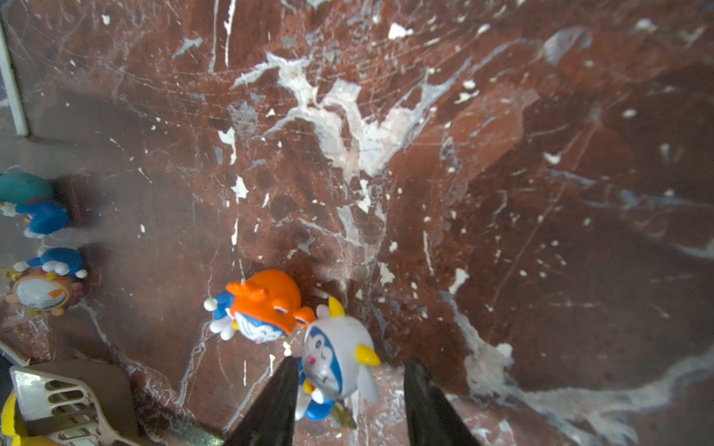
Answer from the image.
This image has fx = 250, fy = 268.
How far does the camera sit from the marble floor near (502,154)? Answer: roughly 8.6cm
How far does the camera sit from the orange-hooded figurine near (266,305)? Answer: roughly 9.8cm
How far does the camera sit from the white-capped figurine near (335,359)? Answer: roughly 8.9cm
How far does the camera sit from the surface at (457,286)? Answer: roughly 9.7cm
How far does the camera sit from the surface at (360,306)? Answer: roughly 11.3cm
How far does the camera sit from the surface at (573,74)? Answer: roughly 7.7cm
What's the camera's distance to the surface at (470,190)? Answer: roughly 9.1cm
